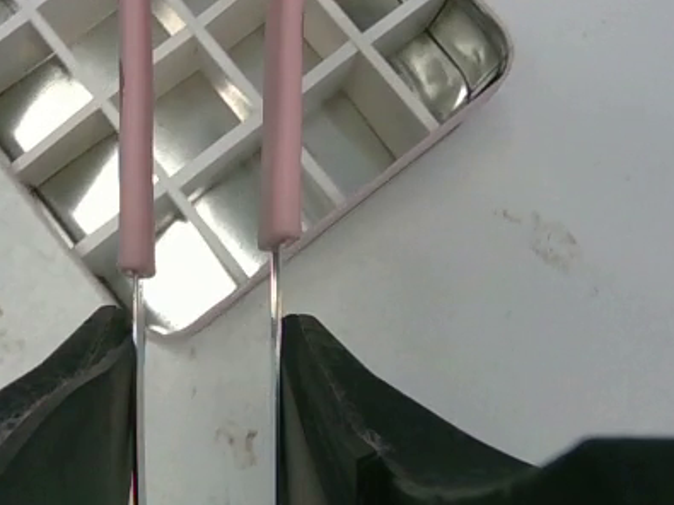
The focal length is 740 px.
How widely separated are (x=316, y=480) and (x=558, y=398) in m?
0.255

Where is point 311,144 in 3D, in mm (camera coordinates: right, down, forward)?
(-12, -47, 324)

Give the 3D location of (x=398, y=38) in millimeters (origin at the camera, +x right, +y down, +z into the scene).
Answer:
(24, -87, 305)

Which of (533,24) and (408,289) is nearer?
(408,289)

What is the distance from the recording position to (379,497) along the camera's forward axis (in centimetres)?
6.5

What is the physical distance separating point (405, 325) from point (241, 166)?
0.322 feet

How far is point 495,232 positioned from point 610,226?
0.051m

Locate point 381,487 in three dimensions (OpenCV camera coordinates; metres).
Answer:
(0.004, 0.020, 0.064)

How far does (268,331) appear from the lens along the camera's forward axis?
0.319m

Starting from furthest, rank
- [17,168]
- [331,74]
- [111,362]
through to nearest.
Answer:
[331,74]
[17,168]
[111,362]

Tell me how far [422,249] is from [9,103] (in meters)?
0.193

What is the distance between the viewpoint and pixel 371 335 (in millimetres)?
325

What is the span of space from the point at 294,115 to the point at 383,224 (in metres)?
0.205

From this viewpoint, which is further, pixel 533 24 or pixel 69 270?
pixel 533 24

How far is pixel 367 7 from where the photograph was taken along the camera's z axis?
33.7cm

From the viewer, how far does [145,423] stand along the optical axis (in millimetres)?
306

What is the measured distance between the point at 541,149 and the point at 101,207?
0.646 ft

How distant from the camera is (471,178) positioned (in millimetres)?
340

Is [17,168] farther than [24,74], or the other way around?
[24,74]

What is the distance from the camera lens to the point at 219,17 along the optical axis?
0.914ft

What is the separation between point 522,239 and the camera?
13.40 inches

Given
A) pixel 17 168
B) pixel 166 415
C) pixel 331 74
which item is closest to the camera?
pixel 17 168

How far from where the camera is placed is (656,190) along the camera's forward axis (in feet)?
1.155
